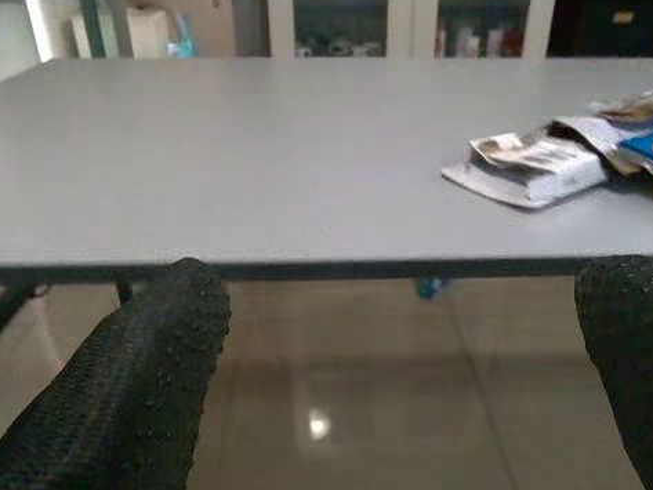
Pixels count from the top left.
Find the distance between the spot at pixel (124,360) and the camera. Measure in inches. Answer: 2.8 inches.
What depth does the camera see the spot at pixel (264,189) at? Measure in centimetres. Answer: 45.7 centimetres.
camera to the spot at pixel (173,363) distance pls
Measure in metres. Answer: 0.078 metres.
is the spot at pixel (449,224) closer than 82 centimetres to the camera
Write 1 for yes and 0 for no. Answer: 1
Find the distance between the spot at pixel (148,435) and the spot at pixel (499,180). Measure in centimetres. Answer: 42.4 centimetres.
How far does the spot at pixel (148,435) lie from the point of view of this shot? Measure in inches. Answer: 2.7 inches.
